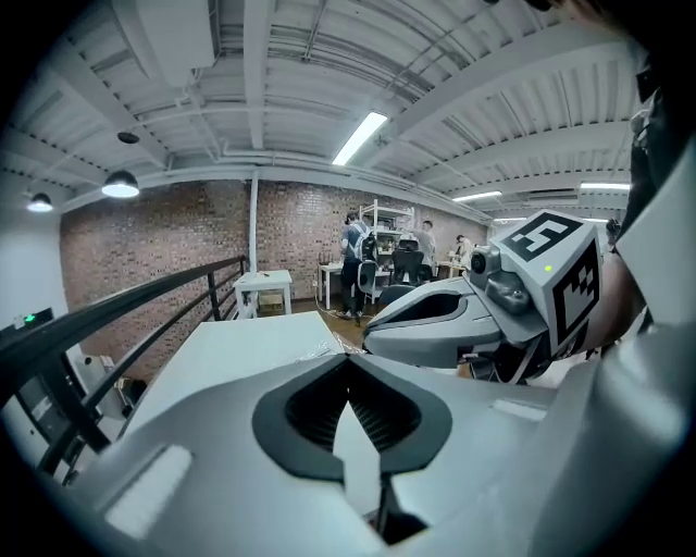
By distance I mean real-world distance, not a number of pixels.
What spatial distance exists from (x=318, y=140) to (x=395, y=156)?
1.43m

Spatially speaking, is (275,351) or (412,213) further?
(412,213)

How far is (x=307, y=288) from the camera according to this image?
3.16 meters

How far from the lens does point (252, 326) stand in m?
0.65

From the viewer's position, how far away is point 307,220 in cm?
295.1

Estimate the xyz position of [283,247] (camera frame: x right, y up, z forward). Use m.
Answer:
(-1.174, 0.504, 2.869)

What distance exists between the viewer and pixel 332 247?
321.7cm

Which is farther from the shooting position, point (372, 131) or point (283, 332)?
point (372, 131)

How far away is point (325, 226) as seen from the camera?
3.10 m

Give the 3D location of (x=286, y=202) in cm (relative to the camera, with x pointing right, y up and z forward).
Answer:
(-111.4, 132.3, 276.4)

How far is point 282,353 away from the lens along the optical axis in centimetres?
50.1

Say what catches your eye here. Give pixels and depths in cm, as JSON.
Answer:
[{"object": "table", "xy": [240, 349], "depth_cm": 48.9}]

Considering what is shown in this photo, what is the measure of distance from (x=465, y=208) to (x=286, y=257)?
520.1 centimetres

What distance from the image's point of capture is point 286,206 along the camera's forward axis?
9.099ft

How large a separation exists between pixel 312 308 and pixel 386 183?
2.96 metres

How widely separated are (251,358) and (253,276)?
62.12 inches

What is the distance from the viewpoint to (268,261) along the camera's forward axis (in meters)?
2.80

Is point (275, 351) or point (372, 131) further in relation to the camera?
point (372, 131)
